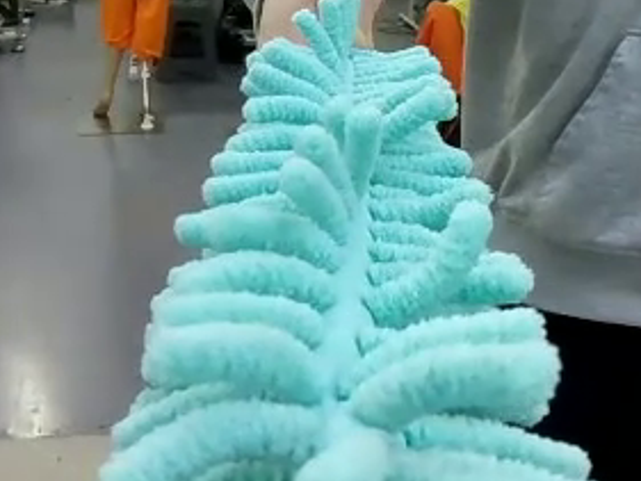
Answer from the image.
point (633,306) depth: 0.66m.
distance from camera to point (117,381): 2.06m.
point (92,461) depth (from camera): 1.77m.
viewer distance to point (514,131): 0.65m.
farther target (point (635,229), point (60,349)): Point (60,349).
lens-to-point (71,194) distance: 3.00m.
